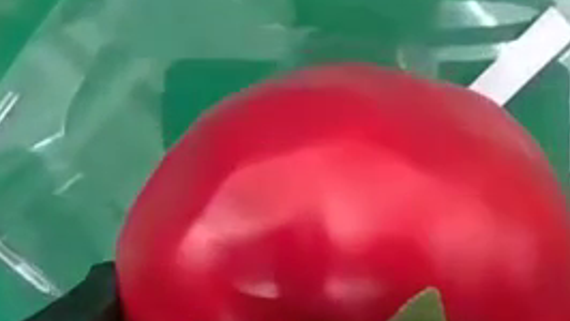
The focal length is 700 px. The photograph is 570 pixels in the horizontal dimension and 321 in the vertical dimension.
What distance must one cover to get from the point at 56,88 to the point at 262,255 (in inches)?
4.14

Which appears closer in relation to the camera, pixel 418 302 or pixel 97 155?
pixel 418 302

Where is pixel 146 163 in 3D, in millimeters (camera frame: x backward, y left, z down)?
(-177, 35, 1)

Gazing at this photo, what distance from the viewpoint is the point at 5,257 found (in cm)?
18.5

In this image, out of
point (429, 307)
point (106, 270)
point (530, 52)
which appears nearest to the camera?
point (429, 307)

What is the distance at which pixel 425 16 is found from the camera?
164 mm

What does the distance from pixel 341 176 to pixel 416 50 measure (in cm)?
8.2

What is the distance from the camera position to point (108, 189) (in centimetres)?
17.9

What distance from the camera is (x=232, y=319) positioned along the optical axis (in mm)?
91

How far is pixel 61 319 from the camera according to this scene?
0.09 m

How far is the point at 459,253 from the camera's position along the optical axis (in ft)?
0.29

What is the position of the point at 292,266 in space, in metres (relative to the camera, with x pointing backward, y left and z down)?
(-0.089, -0.001, 0.014)

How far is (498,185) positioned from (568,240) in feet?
0.04

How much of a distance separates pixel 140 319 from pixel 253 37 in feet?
0.30

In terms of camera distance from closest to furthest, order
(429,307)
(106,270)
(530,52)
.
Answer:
(429,307), (106,270), (530,52)

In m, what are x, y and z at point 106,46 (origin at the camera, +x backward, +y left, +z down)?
(-0.172, 0.044, -0.028)

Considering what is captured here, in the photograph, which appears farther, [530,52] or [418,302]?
[530,52]

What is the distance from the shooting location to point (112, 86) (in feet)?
0.57

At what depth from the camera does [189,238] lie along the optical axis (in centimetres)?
9.6

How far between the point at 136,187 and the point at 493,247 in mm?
110

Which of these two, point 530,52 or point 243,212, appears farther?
point 530,52

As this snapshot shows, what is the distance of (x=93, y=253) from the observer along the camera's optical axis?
0.601 feet
